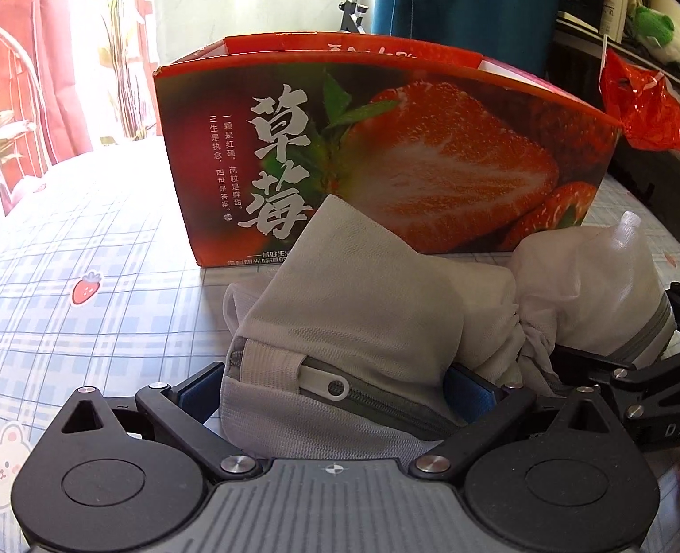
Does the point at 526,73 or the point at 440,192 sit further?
the point at 526,73

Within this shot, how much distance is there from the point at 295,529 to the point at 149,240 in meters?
0.242

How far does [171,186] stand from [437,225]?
24.4cm

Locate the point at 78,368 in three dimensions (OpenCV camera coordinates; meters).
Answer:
(-0.153, 0.052, 0.144)

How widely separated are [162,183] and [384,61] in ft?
0.835

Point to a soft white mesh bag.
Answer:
[364, 308]

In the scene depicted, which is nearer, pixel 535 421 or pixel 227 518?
pixel 227 518

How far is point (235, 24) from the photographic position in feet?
4.471

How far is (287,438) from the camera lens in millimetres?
97

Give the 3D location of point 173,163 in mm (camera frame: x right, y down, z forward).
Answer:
(-86, -59, 150)

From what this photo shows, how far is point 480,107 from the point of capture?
0.494 feet

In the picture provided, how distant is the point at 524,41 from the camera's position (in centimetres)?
35.9

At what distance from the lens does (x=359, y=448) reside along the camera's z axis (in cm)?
9.9

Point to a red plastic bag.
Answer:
(643, 109)

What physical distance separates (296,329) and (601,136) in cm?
24.0

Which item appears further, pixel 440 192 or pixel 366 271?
pixel 440 192

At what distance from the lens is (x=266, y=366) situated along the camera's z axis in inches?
4.08

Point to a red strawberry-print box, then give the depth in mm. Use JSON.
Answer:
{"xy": [386, 153], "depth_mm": 166}

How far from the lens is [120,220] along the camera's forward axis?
0.801 ft

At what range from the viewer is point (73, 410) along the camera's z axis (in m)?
0.063
